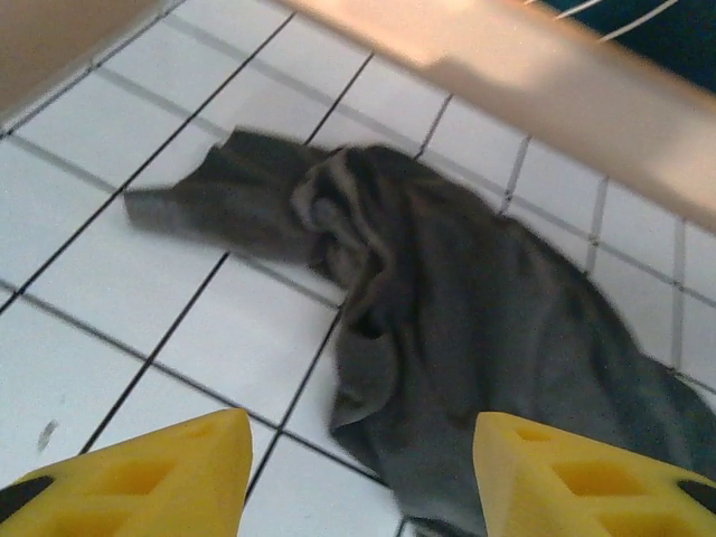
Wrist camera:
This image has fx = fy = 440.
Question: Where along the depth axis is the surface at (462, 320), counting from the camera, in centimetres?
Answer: The surface at (462, 320) sits about 33 centimetres away.

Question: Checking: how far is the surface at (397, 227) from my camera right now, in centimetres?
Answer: About 35 centimetres from the camera.

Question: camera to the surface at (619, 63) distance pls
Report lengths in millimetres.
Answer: Depth: 423 millimetres.

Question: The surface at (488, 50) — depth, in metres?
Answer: 0.46 metres.

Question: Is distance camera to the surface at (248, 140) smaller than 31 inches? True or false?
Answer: true

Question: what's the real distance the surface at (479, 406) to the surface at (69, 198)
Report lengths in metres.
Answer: Somewhere around 0.34 metres.

